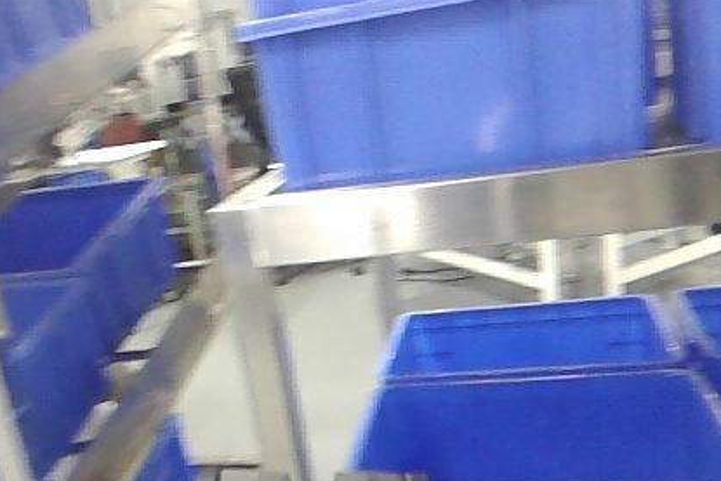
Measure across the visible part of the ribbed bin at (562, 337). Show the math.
Real span ≈ 43.6 cm
Endpoints: (388, 347), (672, 331)
Span in pixels = √((672 - 388)² + (347 - 331)²) = 284 px
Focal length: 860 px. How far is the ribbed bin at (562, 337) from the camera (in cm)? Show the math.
Distance from the camera = focal length × real span / span in pixels = 860 × 43.6 / 284 = 132.0 cm
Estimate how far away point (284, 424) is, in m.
0.810
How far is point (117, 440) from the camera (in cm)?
103.0
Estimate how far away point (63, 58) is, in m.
1.013
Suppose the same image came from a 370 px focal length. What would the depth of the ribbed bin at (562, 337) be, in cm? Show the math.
Distance from the camera = focal length × real span / span in pixels = 370 × 43.6 / 284 = 56.8 cm
